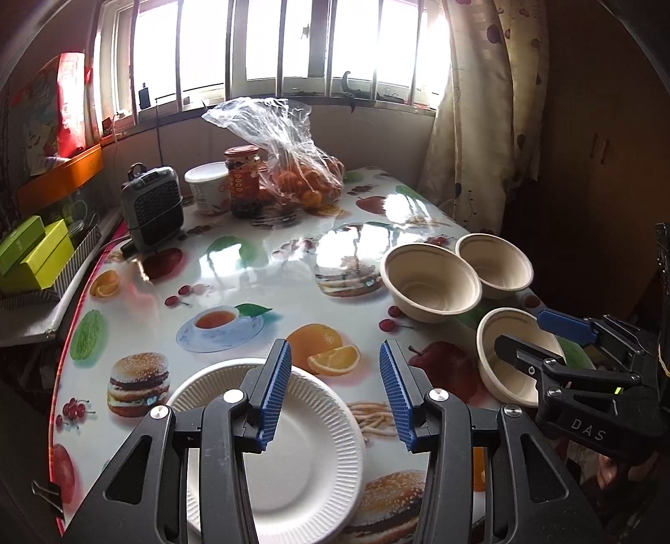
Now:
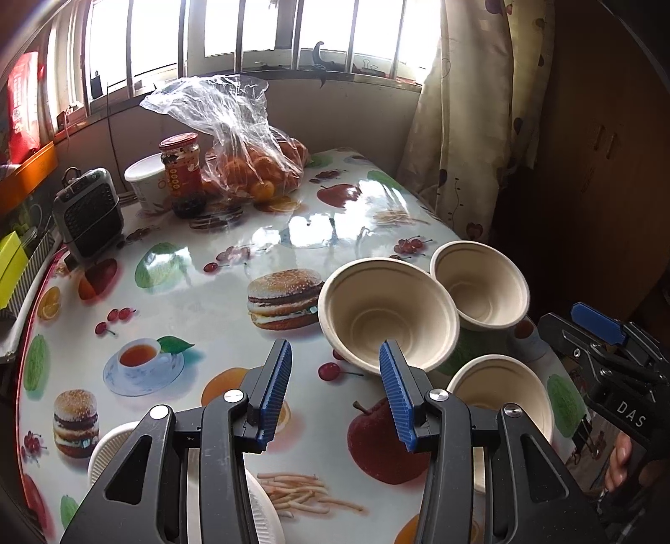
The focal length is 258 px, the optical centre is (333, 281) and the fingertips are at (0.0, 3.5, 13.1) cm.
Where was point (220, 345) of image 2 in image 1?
[294, 309]
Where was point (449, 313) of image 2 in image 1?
[473, 280]
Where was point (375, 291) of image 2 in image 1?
[415, 268]
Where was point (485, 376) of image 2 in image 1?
[505, 323]
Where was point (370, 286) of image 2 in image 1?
[411, 265]
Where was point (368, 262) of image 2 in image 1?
[409, 245]
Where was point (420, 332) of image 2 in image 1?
[452, 296]
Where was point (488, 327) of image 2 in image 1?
[502, 288]
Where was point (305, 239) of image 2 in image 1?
[352, 236]
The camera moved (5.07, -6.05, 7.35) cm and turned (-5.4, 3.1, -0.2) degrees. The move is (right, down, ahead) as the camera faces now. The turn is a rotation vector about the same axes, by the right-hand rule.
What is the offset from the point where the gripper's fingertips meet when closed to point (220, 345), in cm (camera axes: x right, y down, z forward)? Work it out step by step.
Match in image 1: (294, 309)
Lens distortion: too large to triangulate
Depth by eye ≈ 23.4 cm
Right of the camera ≈ -11.3 cm
Down from the camera ≈ 6.4 cm
Offset = (right, down, depth) - fingertips = (-11.3, 6.4, 23.4) - (0.0, 3.5, 13.1) = (-11.3, 2.9, 10.3) cm
Would the fingertips close on that exact spot? no
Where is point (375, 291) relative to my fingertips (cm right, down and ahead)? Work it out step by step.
Match in image 1: (415, 268)
Lens distortion: small
Without the rotation = (415, 268) rotated by (5.4, -3.1, 0.2) degrees = (401, 244)
Shift in y = 244 - 291 = -47 px
Pixels from centre = 244 - 281 = -37 px
Depth = (focal length · move down - pixels from centre · move ahead) / shift = (258 · (-6.05) - (-37) · 7.35) / (-47) = (-1560.9 - (-271.95)) / (-47) = -1288.95 / (-47) = 27.4 cm
Right of the camera = (x - centre x) · depth / focal length = (375 - 333) · 27.4 / 258 = 4.5 cm
Down from the camera = (y - centre y) · depth / focal length = (291 - 281) · 27.4 / 258 = 1.1 cm
Offset = (right, down, depth) - fingertips = (4.5, 1.1, 27.4) - (0.0, 3.5, 13.1) = (4.5, -2.4, 14.3) cm
Would the fingertips close on that exact spot? no
